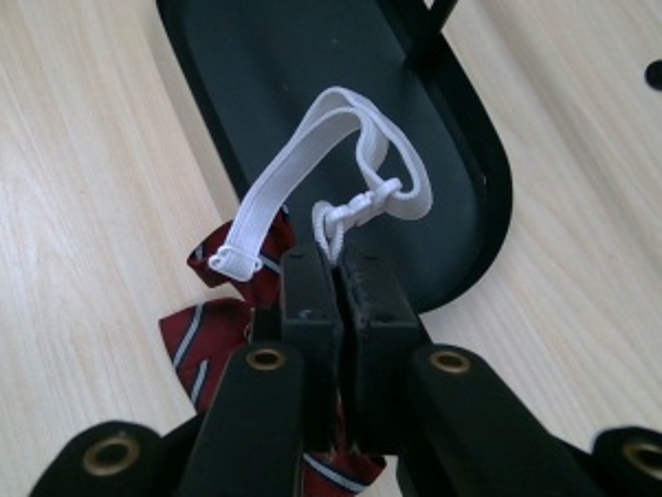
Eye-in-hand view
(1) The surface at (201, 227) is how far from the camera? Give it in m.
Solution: 0.283 m
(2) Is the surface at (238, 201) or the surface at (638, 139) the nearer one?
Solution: the surface at (238, 201)
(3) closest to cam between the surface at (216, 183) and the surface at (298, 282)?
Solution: the surface at (298, 282)
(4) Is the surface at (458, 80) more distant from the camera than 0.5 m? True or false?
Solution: false
